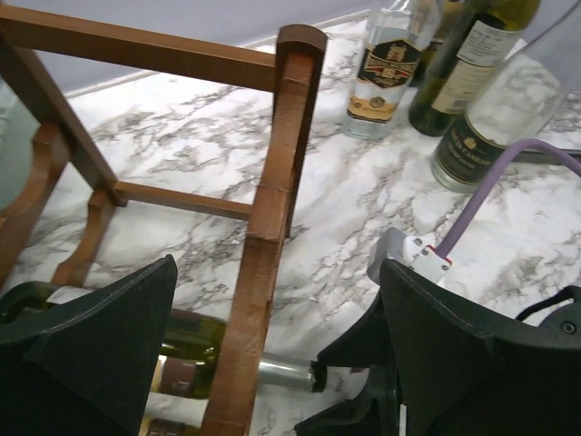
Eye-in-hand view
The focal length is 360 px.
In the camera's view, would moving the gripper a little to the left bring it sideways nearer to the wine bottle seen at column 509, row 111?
no
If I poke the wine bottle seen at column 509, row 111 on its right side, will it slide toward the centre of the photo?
yes
